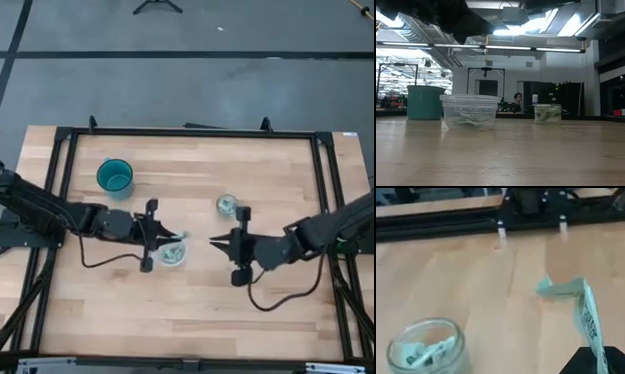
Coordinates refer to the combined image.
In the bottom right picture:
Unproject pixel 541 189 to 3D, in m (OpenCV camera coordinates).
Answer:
(0.072, -0.156, 0.566)

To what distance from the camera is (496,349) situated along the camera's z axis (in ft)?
1.195

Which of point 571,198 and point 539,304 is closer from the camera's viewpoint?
point 539,304

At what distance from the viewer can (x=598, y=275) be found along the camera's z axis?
43.6 centimetres

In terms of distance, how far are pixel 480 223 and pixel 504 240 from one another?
65mm

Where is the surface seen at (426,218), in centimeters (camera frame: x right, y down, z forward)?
(-13.8, -11.7, 66.4)

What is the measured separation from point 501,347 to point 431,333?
0.251ft

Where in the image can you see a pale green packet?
(587,316)

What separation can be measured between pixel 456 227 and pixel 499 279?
0.180 m

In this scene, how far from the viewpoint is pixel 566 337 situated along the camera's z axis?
1.167ft

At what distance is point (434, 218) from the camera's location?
659mm

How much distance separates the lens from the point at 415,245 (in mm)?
610

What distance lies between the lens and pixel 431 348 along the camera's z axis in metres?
0.321

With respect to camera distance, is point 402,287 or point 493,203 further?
point 493,203

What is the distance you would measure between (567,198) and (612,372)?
55.2 cm

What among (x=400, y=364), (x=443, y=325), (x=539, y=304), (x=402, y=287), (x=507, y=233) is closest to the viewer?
(x=400, y=364)

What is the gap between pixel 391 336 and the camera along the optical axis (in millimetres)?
420

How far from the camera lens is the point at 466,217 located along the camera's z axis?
2.090ft
